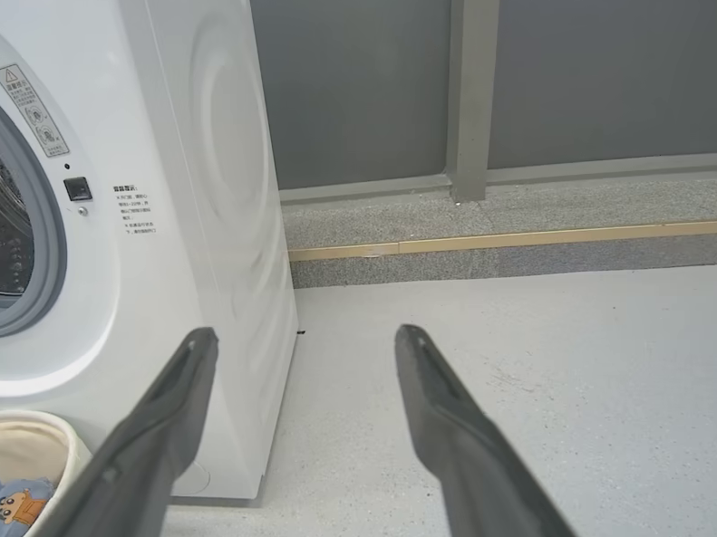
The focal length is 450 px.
Question: From this vantage point, how far off is pixel (647, 4)?
Answer: ~126.7 cm

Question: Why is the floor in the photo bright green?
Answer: It isn't; the floor is light grey.

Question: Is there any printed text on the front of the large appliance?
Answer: Yes, there is.

Question: Out of the white washing machine located at (182, 222) and pixel (259, 214), which is closer in?
Answer: The white washing machine located at (182, 222)

Question: Please tell me the depth of the yellow floor strip located at (581, 235) as seen from the camera.
Answer: ~115.2 cm

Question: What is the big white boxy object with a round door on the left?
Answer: A washing machine

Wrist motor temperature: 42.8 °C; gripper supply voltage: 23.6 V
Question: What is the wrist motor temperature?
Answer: 42.8 °C

